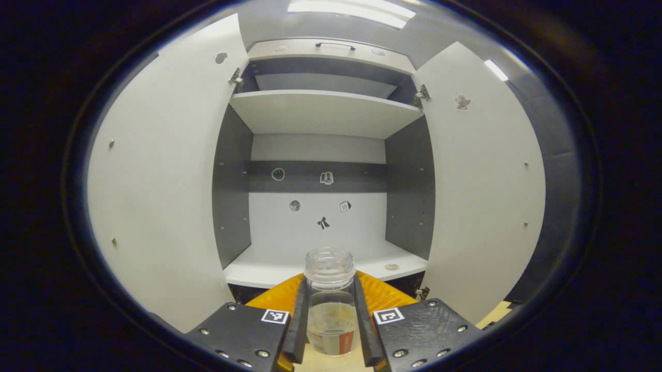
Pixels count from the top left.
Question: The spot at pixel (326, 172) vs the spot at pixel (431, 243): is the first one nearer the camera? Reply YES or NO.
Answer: NO.

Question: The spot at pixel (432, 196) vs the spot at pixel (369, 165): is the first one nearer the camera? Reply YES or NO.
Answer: YES.

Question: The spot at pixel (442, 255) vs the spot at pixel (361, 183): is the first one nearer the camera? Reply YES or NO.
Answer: YES.

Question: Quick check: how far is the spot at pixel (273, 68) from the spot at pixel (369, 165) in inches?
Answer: 20.3 inches.

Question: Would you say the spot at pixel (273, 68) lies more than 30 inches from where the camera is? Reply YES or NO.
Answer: NO.

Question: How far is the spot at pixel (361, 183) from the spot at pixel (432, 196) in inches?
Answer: 11.1 inches.

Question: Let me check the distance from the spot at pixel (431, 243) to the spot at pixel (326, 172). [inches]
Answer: 16.6 inches.

